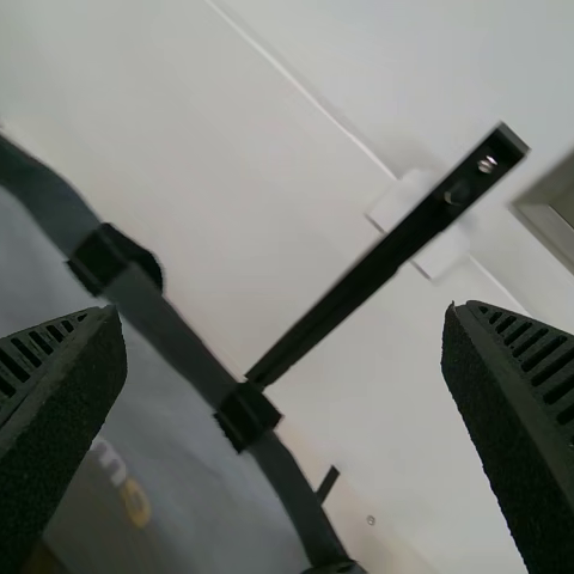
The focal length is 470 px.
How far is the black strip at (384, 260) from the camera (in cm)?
51.3
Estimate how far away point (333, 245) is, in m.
0.56
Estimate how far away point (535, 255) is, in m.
0.60
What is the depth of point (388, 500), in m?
0.70
